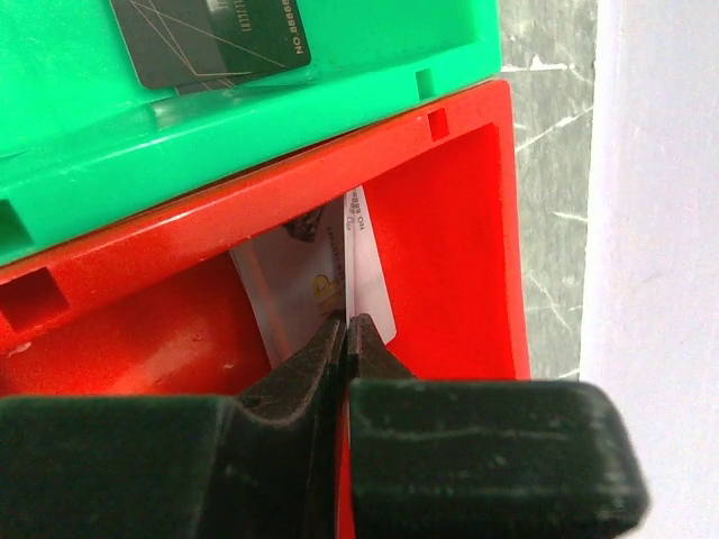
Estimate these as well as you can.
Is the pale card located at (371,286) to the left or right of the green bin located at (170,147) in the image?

right

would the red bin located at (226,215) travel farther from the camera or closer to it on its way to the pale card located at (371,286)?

farther

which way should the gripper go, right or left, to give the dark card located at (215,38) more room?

right

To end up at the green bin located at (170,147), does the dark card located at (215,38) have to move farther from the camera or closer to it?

closer

